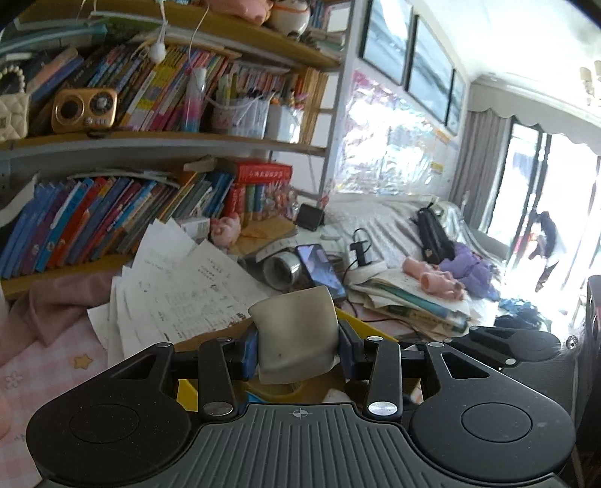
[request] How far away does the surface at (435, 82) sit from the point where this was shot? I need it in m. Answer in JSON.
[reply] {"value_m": 1.83}
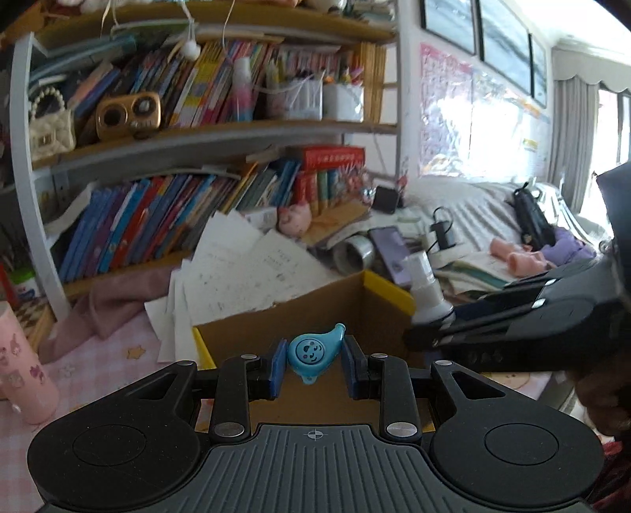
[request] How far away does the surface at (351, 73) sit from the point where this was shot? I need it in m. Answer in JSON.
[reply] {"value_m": 0.61}
